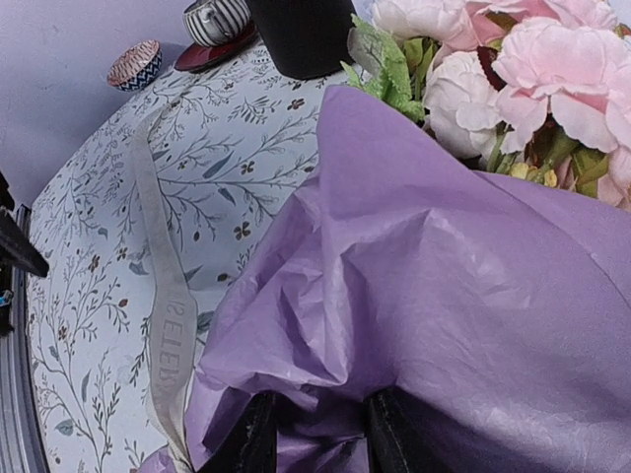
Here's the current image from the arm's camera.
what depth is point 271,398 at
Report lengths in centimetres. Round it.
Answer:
Estimated at 9 centimetres.
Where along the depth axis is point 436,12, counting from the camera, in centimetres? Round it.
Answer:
The depth is 12 centimetres.
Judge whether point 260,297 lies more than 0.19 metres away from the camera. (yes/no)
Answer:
No.
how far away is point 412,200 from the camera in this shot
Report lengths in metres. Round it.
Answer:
It's about 0.08 metres away.
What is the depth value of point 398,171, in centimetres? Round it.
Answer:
9 centimetres from the camera.
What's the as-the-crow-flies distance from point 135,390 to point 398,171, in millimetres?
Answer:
Looks like 215 millimetres.
